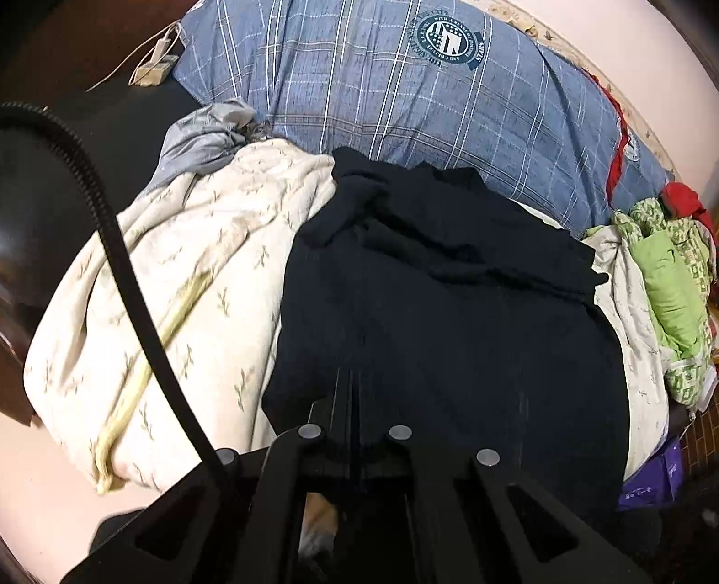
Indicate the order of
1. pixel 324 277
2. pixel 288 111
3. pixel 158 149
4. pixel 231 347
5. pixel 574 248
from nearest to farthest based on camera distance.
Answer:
pixel 231 347 < pixel 324 277 < pixel 158 149 < pixel 574 248 < pixel 288 111

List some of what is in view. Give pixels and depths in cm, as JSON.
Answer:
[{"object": "cream quilt", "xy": [178, 279], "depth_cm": 19.5}, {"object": "dark garment", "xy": [444, 294], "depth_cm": 24.0}]

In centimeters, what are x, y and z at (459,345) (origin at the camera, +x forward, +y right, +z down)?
(21.6, 8.1, 4.2)

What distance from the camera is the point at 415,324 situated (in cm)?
21.6

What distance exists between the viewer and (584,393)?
9.14 inches

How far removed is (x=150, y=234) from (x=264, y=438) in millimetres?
216

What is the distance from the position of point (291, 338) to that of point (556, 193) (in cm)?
64.5

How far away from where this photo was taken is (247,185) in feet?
1.033

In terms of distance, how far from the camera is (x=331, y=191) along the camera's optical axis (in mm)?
365

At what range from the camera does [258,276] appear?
0.227 m

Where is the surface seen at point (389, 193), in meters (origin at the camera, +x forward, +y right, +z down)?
(0.286, 0.032, -0.105)

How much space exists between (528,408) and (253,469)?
0.778ft

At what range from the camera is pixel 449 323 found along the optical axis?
8.85 inches

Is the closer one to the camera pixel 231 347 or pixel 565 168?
pixel 231 347

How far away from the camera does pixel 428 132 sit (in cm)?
46.5

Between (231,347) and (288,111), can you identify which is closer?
(231,347)

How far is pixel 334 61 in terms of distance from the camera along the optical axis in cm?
39.5

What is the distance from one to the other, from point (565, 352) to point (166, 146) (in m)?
0.572
